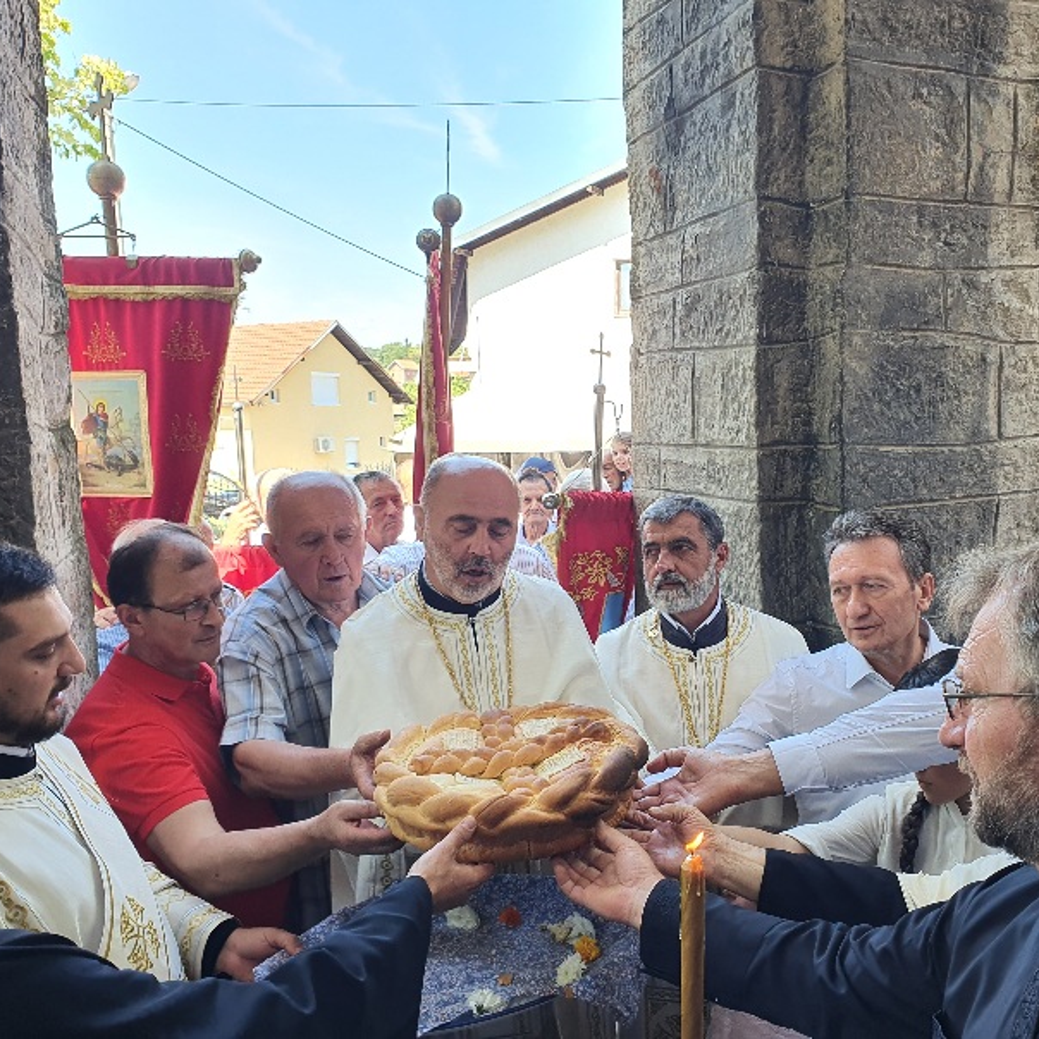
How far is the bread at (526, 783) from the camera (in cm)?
134.0
